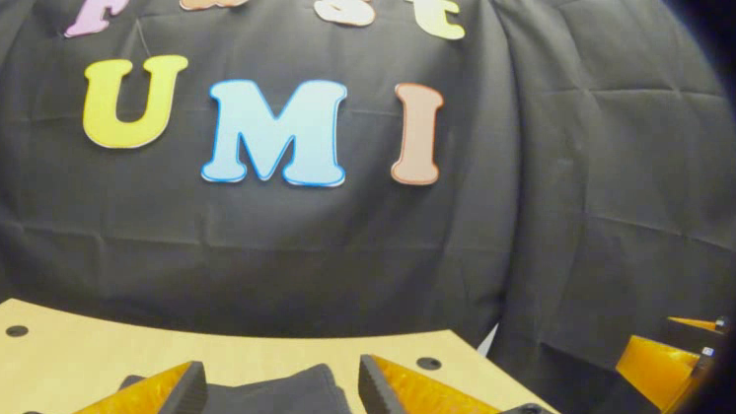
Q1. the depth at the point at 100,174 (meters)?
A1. Roughly 0.650 m.

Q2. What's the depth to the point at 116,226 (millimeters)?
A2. It's 670 mm away.

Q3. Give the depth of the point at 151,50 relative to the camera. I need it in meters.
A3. 0.688 m, roughly.

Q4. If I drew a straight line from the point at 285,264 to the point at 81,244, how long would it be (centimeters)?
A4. Around 62.7 cm.

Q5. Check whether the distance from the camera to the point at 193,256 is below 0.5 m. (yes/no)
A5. No.

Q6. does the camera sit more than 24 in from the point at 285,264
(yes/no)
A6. Yes.

